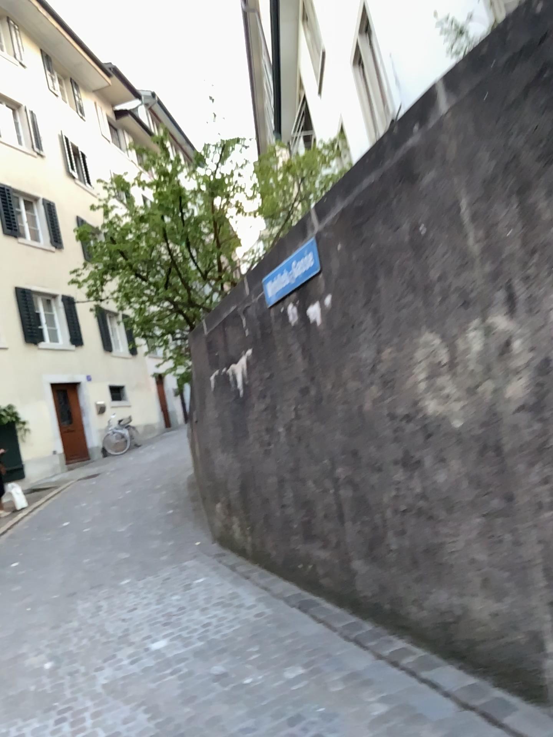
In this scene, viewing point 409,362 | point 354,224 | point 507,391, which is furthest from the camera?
point 354,224

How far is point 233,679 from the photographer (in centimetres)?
310

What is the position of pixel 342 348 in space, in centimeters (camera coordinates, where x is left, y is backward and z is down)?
(-38, -344, -7)

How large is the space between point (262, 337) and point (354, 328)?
1367mm

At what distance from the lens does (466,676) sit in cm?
258

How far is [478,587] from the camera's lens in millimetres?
2516

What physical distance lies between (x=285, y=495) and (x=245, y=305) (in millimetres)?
1456

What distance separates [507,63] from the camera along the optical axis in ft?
7.14

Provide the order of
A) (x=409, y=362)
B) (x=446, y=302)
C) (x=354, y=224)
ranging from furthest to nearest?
(x=354, y=224)
(x=409, y=362)
(x=446, y=302)

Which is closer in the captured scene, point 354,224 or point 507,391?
point 507,391

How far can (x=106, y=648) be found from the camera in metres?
3.95

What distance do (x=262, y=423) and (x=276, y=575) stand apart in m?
1.13

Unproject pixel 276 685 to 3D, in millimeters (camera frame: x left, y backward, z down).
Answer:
(-7, -2926, 1537)

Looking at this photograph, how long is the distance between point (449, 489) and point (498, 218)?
114 centimetres

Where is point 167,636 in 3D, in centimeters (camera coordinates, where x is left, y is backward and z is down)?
(69, -392, 175)

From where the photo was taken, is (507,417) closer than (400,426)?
Yes

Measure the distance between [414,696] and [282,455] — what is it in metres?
1.97

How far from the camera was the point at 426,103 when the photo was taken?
8.58 ft

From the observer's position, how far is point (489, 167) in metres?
2.29

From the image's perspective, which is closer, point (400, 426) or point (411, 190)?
point (411, 190)

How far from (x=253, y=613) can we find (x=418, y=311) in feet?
7.56

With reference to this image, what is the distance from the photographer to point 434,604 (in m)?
2.80

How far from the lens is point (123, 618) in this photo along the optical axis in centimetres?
443
